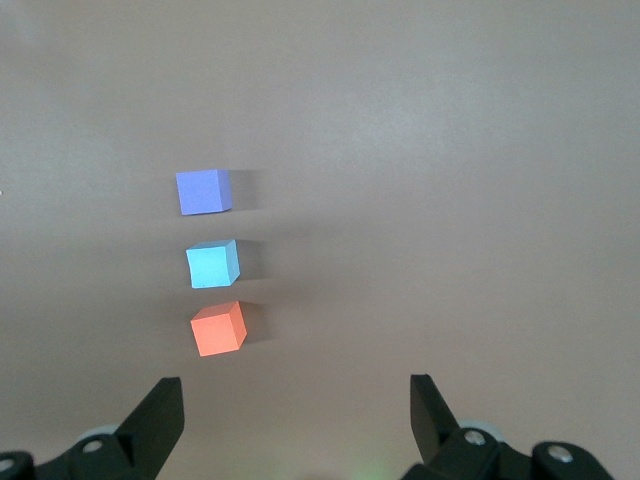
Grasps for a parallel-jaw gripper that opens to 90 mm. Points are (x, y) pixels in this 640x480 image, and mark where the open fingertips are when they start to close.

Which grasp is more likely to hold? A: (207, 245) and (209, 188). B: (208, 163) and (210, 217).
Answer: B

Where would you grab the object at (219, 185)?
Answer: [[203, 163], [210, 218]]

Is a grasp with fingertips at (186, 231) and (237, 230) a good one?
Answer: No

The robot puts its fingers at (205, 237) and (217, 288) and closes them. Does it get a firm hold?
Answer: Yes

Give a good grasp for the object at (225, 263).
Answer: [[186, 264], [243, 259]]

